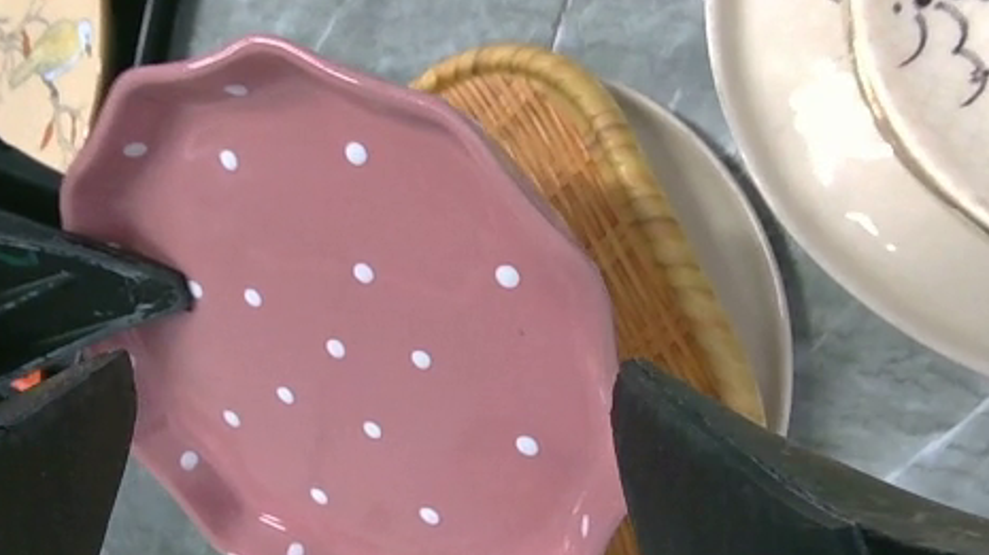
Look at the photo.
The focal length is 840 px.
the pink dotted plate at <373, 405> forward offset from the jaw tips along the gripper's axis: 5 cm
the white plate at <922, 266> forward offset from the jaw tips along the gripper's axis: 4 cm
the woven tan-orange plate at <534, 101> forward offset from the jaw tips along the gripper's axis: 15 cm
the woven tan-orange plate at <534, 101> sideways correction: Right 5 cm
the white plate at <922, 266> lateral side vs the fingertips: Right
